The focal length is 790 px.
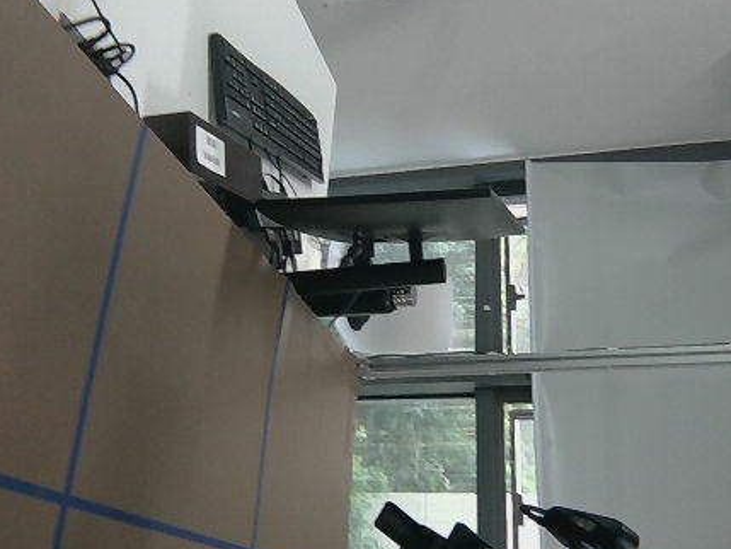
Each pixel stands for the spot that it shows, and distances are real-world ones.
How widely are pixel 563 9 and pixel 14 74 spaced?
195.4cm

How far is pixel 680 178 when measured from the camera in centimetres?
295.4

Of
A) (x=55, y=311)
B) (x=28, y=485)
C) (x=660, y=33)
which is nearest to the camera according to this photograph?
(x=28, y=485)

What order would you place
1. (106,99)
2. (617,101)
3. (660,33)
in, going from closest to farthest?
(106,99)
(660,33)
(617,101)

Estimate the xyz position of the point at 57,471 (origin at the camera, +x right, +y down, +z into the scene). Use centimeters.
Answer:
(-26.9, 17.2, 69.6)

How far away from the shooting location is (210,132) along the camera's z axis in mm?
1104

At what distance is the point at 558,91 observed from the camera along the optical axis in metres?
2.694

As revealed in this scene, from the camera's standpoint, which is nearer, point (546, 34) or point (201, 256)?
point (201, 256)

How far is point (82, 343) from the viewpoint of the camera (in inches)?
29.20

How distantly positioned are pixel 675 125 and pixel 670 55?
438 mm

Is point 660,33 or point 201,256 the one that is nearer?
point 201,256

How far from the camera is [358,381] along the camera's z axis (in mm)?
1542

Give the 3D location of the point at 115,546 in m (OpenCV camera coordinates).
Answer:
(-0.242, 0.263, 0.768)

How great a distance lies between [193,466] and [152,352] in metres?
0.157

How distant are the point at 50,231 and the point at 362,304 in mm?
821

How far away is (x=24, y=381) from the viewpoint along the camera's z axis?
667 millimetres

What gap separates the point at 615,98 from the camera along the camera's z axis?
107.15 inches

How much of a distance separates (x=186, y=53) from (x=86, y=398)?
2.059ft

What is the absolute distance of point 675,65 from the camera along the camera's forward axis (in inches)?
99.89

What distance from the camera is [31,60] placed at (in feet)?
2.295

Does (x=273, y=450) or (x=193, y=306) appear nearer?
(x=193, y=306)

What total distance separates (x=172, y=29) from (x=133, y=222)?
1.424 feet

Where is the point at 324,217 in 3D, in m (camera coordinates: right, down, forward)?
(-0.056, -0.079, 1.096)
